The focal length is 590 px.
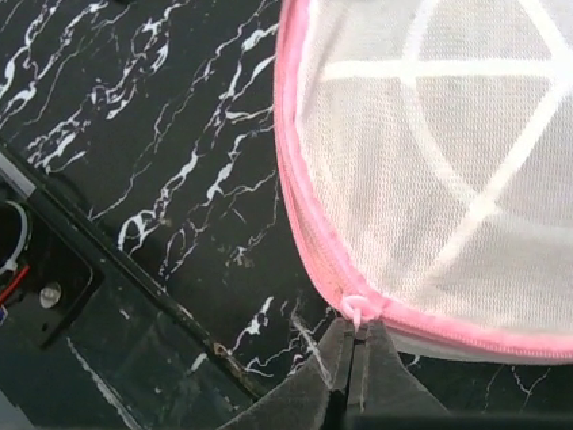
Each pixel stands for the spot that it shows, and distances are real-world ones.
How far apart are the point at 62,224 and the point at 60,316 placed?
0.079 m

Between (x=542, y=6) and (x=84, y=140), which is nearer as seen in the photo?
(x=542, y=6)

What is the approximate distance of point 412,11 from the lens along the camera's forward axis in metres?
0.168

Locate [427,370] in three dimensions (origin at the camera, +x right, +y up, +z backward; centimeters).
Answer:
(7.6, -8.5, -30.6)

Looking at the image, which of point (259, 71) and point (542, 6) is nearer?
point (542, 6)

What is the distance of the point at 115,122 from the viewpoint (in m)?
0.510

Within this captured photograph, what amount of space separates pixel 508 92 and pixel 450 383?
0.190 metres

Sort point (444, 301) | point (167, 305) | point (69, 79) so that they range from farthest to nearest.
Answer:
point (69, 79)
point (167, 305)
point (444, 301)

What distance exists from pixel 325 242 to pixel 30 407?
1.197 feet

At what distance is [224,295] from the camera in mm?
392

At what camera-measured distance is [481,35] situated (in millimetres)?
161

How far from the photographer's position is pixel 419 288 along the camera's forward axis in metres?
0.146

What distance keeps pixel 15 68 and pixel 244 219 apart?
0.332 meters

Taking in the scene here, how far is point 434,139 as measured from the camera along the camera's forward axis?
15.6 centimetres

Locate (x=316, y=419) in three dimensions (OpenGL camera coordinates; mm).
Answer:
(4, -28, -80)

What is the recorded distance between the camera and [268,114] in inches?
17.01

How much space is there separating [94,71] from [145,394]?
0.962 ft

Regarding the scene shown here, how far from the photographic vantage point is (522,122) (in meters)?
0.152

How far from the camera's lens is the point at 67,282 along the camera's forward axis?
0.462m

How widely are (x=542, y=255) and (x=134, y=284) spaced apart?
34.3 centimetres

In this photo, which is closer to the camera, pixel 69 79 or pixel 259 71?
pixel 259 71

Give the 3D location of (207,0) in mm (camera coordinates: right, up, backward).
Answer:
(-61, 173, -511)

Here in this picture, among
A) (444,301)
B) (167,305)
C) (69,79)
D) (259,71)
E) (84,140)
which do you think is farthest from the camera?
(69,79)
